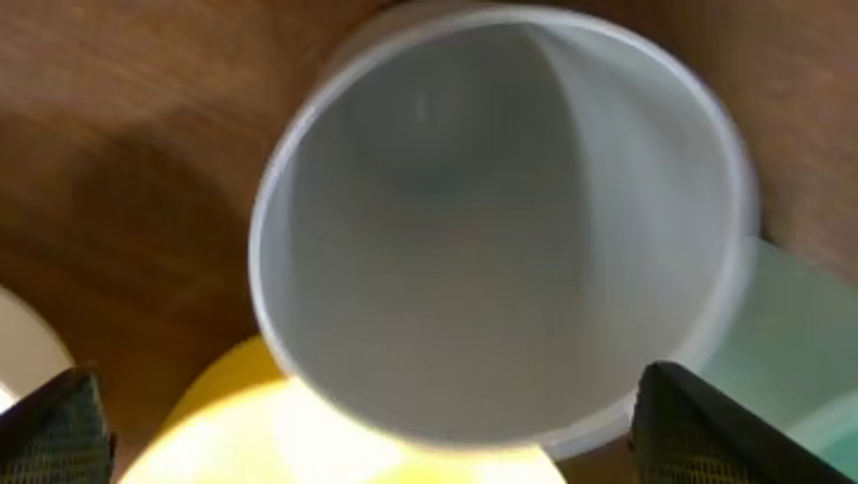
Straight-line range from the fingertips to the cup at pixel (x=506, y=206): 3.9 inches.
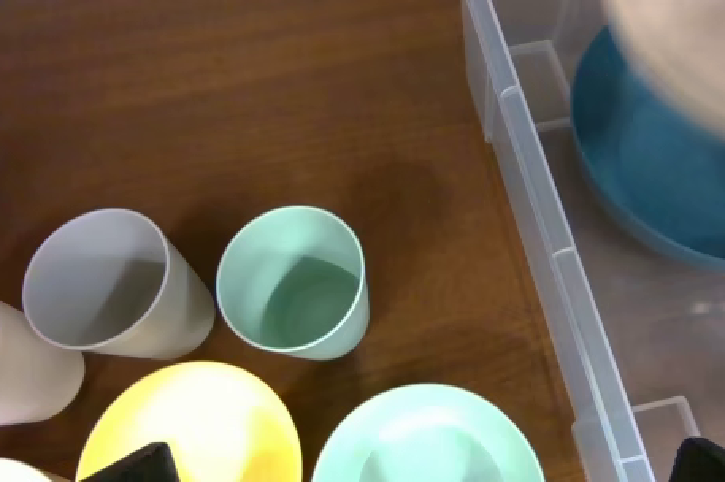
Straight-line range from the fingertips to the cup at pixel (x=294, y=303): 10.3 inches.
